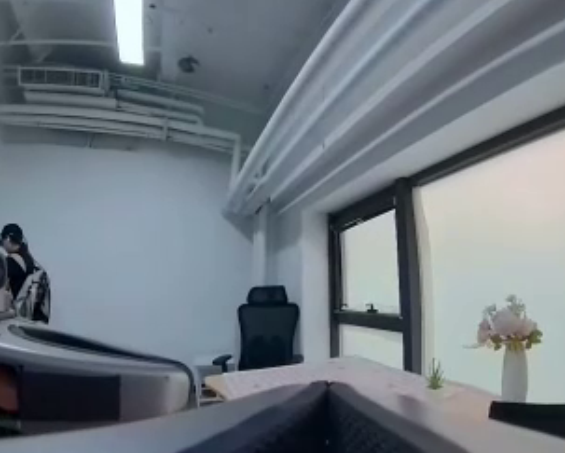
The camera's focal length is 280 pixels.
Question: Would the point at <323, 187> be farther from the viewpoint than the point at <217, 125>?
Answer: Nope

Question: From where this photo was taken, how far away is the point at <379, 213> in cm?
Answer: 192 centimeters

Question: Which one is more in the foreground, the point at <94, 131> or the point at <314, 312>?
Answer: The point at <314, 312>

Question: camera to the point at <317, 123> distance pls
Report lengths in cm.
Answer: 152 centimeters

Question: Estimate the distance from the camera to the point at <235, 219>. Report lengths in cm.
Answer: 343 centimeters

